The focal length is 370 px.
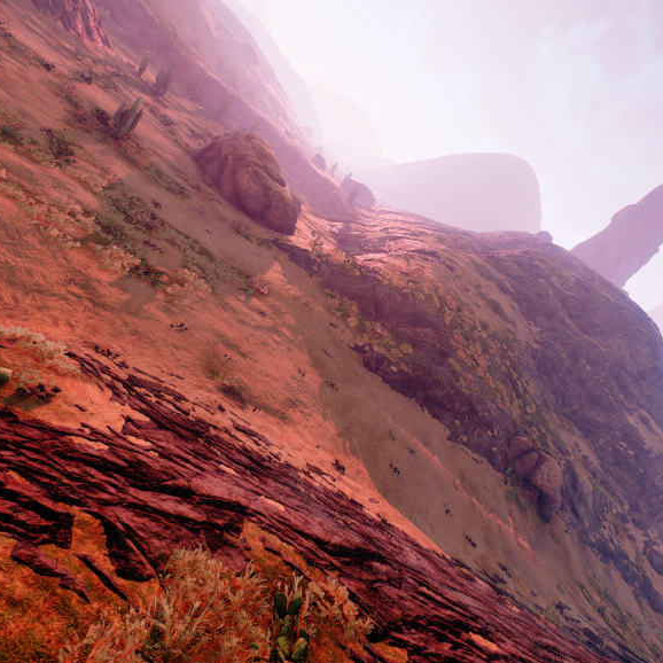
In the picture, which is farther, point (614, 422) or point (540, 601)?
point (614, 422)

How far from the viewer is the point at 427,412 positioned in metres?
25.1

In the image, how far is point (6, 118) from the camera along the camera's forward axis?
1557 centimetres

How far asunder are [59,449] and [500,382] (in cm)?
3234

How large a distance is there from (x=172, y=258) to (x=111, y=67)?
31532 mm

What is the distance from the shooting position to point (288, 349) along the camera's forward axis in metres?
18.5

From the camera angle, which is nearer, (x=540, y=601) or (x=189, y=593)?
(x=189, y=593)

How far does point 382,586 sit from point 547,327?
4943 cm

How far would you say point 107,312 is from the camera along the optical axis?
38.4ft

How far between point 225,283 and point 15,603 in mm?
17522

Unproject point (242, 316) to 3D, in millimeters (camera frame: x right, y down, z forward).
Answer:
(-4301, -792, 17777)

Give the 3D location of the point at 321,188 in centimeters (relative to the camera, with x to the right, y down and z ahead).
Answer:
(-187, -2761, 6977)

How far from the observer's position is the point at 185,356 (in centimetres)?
1279

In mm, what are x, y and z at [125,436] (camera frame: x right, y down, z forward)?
(-3310, 1673, 5977)

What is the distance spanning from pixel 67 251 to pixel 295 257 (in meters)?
16.6

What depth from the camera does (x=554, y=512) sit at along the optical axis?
26.4 m

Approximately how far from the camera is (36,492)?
3.42 metres

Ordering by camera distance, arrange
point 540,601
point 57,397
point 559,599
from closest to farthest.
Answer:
point 57,397, point 540,601, point 559,599

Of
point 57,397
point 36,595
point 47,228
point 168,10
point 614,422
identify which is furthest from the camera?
point 168,10

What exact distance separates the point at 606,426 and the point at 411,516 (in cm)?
3789

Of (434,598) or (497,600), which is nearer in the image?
(434,598)

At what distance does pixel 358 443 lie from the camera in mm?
16857

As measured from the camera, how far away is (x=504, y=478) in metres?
25.7
